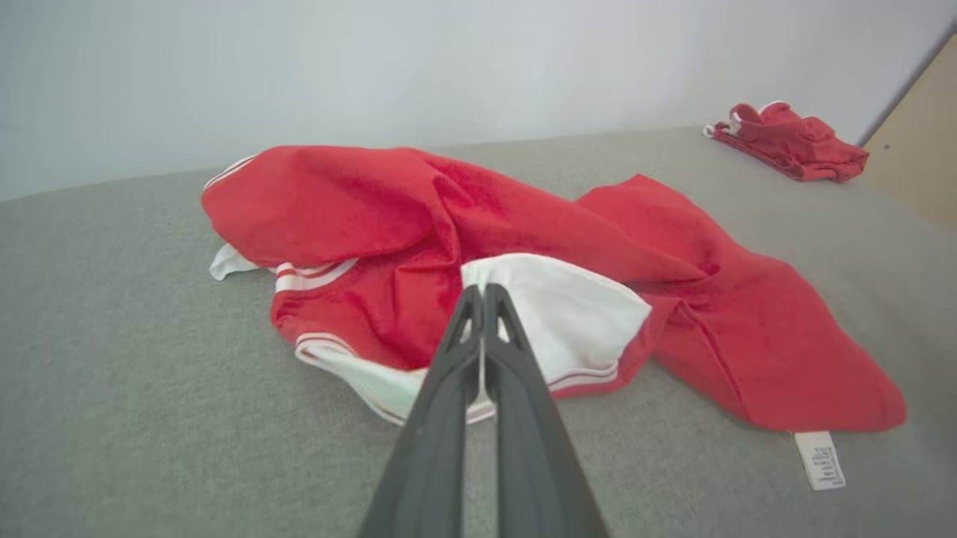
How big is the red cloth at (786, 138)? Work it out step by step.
True size ≈ 18.3 cm
Edges: (731, 110), (857, 175)
Size in the image = √((857 - 731)² + (175 - 110)²) = 142 px
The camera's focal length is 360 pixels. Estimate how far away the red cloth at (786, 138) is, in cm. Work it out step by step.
Distance from the camera = focal length · true size / size in the image = 360 · 18.3 / 142 = 46.4 cm
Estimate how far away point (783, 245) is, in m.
0.330
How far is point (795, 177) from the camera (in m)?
0.449
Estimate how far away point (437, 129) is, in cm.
56.5
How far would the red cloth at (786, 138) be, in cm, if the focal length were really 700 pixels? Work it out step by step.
Distance from the camera = focal length · true size / size in the image = 700 · 18.3 / 142 = 90.2 cm
